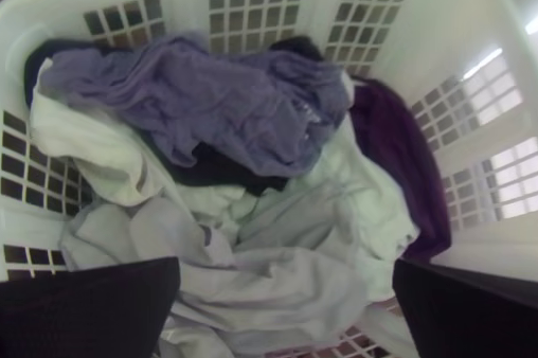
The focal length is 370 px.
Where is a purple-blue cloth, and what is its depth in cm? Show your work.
Pixel: (214, 100)
Opposite edges: (182, 167), (203, 44)
Size in pixels = sqrt((203 - 182)**2 + (167 - 44)**2) = 125 px
Physical size ~ 12.7 cm
Depth = focal length * physical size / size in pixels = 370 * 12.7 / 125 = 37.6 cm
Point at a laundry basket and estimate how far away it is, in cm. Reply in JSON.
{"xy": [500, 20], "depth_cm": 34.7}
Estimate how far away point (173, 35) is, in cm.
32.8
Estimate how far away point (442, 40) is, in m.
0.431
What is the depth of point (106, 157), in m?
0.301
